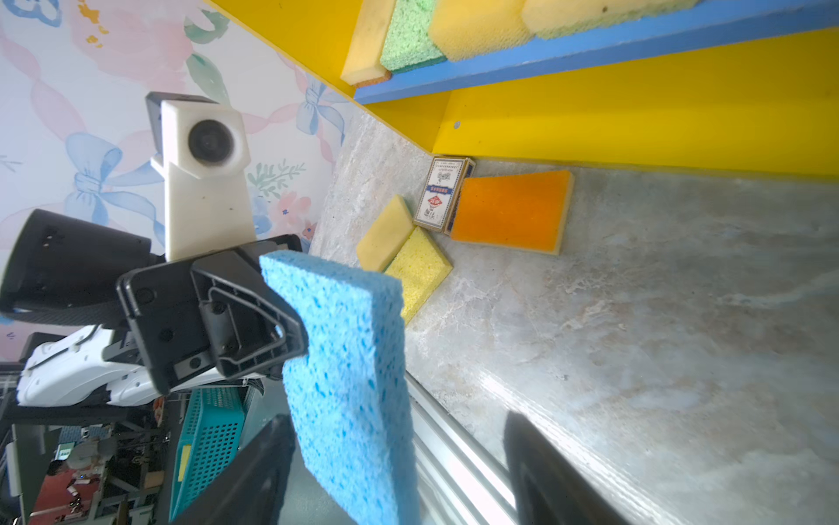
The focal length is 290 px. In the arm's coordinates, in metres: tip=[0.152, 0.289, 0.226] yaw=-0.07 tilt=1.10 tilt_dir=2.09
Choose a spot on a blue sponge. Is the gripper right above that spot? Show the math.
Blue sponge: pixel (345, 383)
Where the gripper would land: (398, 429)
Error right in the picture ≈ -0.017 m
Error up in the picture ≈ 0.013 m
Picture right, in the arm's axes = (cos(yaw), sin(yaw)) = (cos(-0.07), sin(-0.07)) = (0.998, -0.070)
Picture up, in the arm's axes = (-sin(yaw), cos(yaw)) = (0.070, 0.998)
Move = error right × picture right + error up × picture up = -0.017 × (0.998, -0.070) + 0.013 × (0.070, 0.998) = (-0.016, 0.014) m
Target = tip + move = (0.152, 0.289) + (-0.016, 0.014) = (0.136, 0.303) m
Distance to move = √((-0.016)² + 0.014²) = 0.021 m
Lined up (within 0.02 m)? 0.021 ≥ 0.02, so no
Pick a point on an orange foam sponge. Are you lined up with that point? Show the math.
Orange foam sponge: pixel (514, 208)
Where the gripper would land: (398, 429)
Error right in the picture ≈ -0.028 m (measured parallel to the ground, though from here the point appears right of the landing spot)
Error up in the picture ≈ 0.163 m
Picture right, in the arm's axes = (cos(yaw), sin(yaw)) = (cos(-0.07), sin(-0.07)) = (0.998, -0.070)
Picture up, in the arm's axes = (-sin(yaw), cos(yaw)) = (0.070, 0.998)
Move = error right × picture right + error up × picture up = -0.028 × (0.998, -0.070) + 0.163 × (0.070, 0.998) = (-0.017, 0.165) m
Target = tip + move = (0.152, 0.289) + (-0.017, 0.165) = (0.135, 0.454) m
Distance to move = √((-0.017)² + 0.165²) = 0.166 m
Lined up (within 0.02 m)? 0.166 ≥ 0.02, so no
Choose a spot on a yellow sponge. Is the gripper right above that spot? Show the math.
Yellow sponge: pixel (421, 267)
Where the gripper would land: (398, 429)
Error right in the picture ≈ -0.159 m (measured parallel to the ground, though from here the point appears right of the landing spot)
Error up in the picture ≈ 0.142 m
Picture right, in the arm's axes = (cos(yaw), sin(yaw)) = (cos(-0.07), sin(-0.07)) = (0.998, -0.070)
Picture up, in the arm's axes = (-sin(yaw), cos(yaw)) = (0.070, 0.998)
Move = error right × picture right + error up × picture up = -0.159 × (0.998, -0.070) + 0.142 × (0.070, 0.998) = (-0.149, 0.153) m
Target = tip + move = (0.152, 0.289) + (-0.149, 0.153) = (0.003, 0.442) m
Distance to move = √((-0.149)² + 0.153²) = 0.214 m
Lined up (within 0.02 m)? 0.214 ≥ 0.02, so no
